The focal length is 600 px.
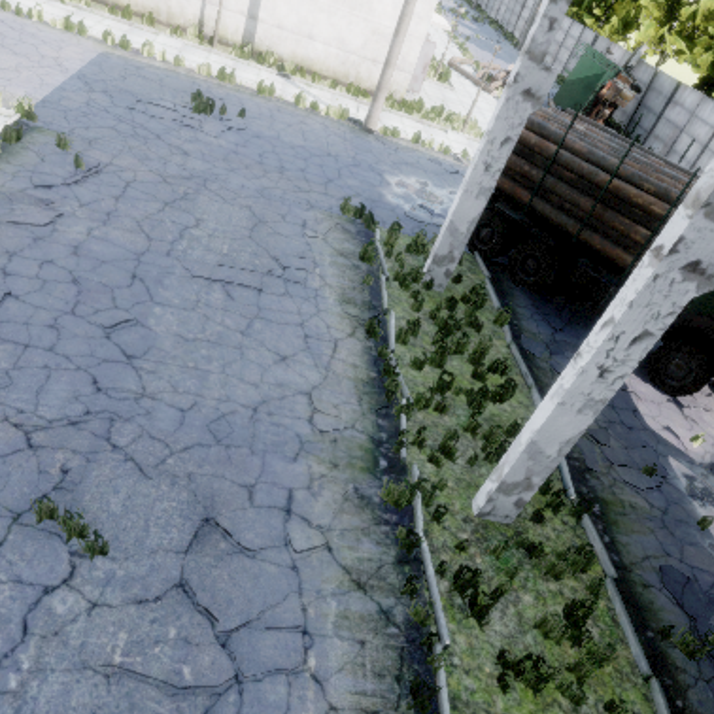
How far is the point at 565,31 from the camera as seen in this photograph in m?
55.5

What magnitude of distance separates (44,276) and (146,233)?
2729mm

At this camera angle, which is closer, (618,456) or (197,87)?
(618,456)

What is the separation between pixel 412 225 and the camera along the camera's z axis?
17596 mm

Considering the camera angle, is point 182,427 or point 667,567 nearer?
point 182,427

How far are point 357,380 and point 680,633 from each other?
6218mm

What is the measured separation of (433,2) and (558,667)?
26110 mm

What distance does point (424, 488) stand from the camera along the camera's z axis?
8774 millimetres

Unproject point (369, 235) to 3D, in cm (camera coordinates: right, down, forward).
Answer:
(26, -302, 1610)

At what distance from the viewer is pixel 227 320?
11.0m

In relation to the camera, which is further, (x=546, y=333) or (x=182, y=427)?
(x=546, y=333)

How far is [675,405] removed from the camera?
14095 mm

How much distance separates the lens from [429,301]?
14227 mm

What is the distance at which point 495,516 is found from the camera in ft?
29.5

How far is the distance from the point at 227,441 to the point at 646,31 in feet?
173

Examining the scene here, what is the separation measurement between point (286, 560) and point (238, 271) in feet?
22.5

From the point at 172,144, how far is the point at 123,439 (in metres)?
11.1

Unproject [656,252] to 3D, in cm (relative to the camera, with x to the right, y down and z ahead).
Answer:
(315, -106, 680)

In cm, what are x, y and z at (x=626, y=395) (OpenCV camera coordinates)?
(589, 94, 1368)

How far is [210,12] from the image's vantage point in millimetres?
26053

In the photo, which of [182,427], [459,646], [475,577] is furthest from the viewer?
[182,427]

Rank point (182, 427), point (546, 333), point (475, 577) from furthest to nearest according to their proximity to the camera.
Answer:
point (546, 333) > point (182, 427) > point (475, 577)

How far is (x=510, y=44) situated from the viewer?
2464 inches
